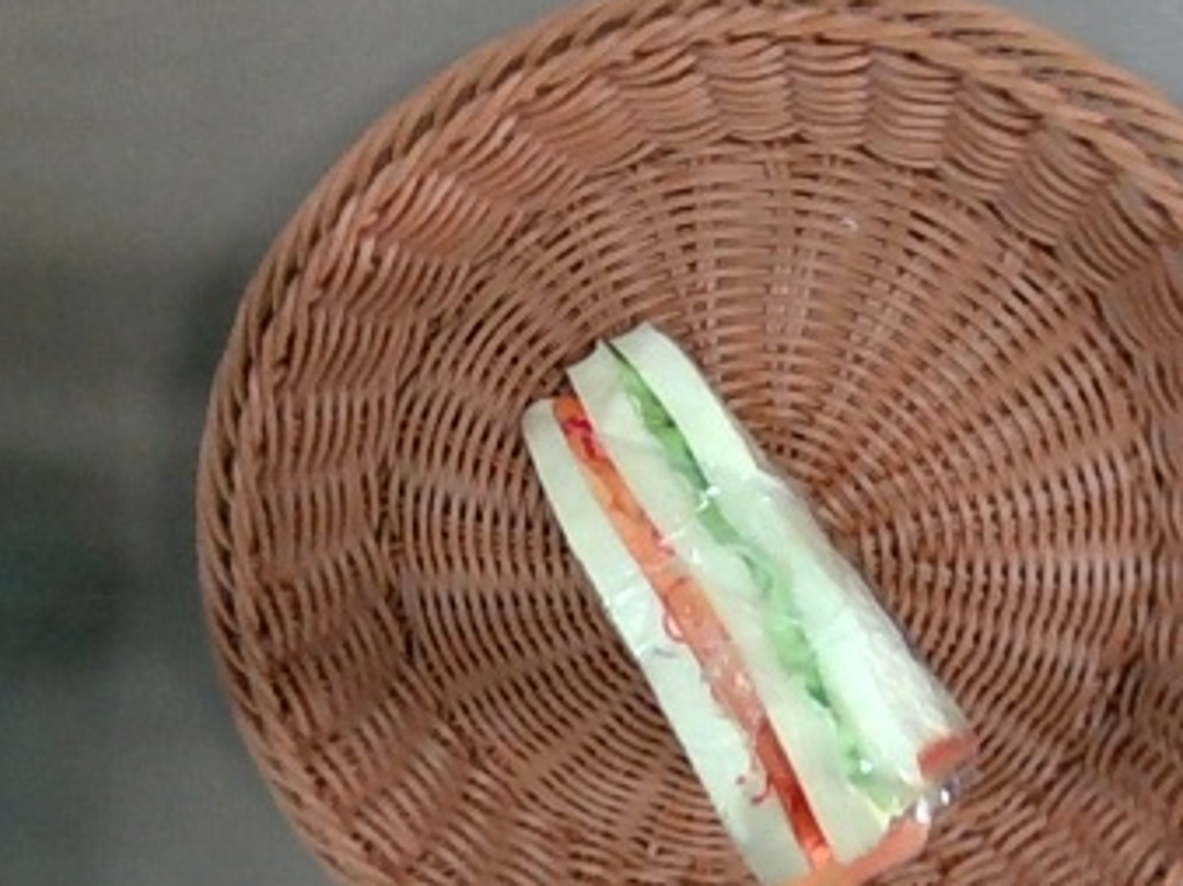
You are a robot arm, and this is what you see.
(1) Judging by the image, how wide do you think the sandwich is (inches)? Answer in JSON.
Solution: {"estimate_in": 2.1}
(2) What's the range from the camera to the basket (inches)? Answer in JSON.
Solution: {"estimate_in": 12.9}
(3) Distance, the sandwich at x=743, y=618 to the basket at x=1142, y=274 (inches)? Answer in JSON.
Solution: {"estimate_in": 5.1}
